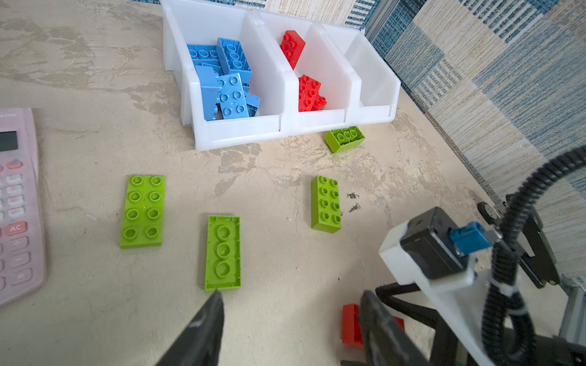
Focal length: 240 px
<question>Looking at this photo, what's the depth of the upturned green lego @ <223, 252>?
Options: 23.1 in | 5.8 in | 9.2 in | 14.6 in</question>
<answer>9.2 in</answer>
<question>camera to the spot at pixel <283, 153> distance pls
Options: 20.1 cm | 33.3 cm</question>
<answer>33.3 cm</answer>
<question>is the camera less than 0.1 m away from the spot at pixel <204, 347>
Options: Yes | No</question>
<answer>Yes</answer>
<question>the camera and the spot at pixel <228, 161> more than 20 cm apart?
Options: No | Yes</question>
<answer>Yes</answer>
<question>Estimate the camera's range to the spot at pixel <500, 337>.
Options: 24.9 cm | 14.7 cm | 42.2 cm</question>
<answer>14.7 cm</answer>
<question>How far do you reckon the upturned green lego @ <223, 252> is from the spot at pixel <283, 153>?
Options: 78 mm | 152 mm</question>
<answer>152 mm</answer>
